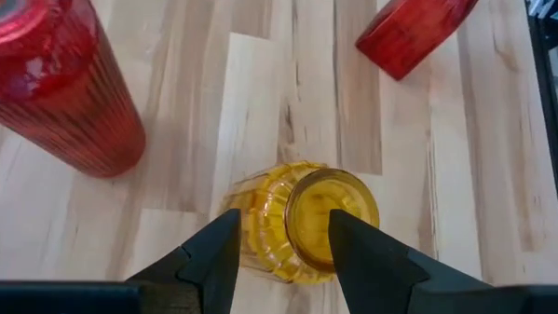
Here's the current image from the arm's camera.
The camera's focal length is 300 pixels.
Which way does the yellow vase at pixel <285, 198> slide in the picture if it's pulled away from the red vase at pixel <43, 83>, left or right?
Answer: right
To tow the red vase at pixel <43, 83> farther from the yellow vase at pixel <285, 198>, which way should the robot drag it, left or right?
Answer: left
